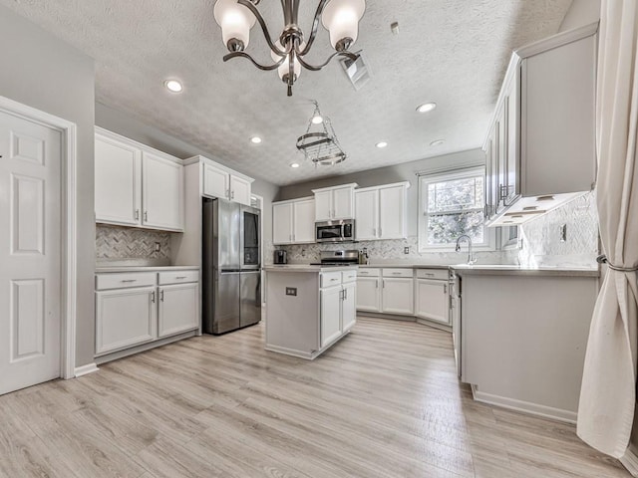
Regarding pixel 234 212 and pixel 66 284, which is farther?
pixel 234 212

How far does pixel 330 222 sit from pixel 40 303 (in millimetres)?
3911

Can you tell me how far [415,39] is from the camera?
1965 mm

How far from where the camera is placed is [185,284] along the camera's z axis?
3115 mm

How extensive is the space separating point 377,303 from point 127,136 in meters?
4.19

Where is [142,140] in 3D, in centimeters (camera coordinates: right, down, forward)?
(-226, -125, 321)

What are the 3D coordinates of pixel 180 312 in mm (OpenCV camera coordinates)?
(-1658, 880, 3025)

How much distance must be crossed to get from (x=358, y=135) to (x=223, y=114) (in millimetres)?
1782

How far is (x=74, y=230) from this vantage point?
207 centimetres

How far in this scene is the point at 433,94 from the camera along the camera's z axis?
264 centimetres

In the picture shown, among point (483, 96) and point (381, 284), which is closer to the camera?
point (483, 96)

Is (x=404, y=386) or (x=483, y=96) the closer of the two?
(x=404, y=386)

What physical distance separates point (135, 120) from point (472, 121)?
13.9 feet

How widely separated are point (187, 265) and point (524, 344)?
139 inches

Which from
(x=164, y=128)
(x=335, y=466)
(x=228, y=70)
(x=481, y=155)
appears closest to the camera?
(x=335, y=466)

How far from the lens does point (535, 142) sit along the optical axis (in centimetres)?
152

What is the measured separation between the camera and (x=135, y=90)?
2570 mm

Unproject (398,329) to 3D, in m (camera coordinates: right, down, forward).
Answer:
(1.11, 1.26, 3.52)

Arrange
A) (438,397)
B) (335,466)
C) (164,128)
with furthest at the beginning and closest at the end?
(164,128), (438,397), (335,466)

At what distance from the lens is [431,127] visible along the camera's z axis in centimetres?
337

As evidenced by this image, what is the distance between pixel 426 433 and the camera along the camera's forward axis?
138 centimetres

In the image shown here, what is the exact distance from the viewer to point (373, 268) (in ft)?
14.0

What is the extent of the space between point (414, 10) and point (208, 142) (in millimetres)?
3078
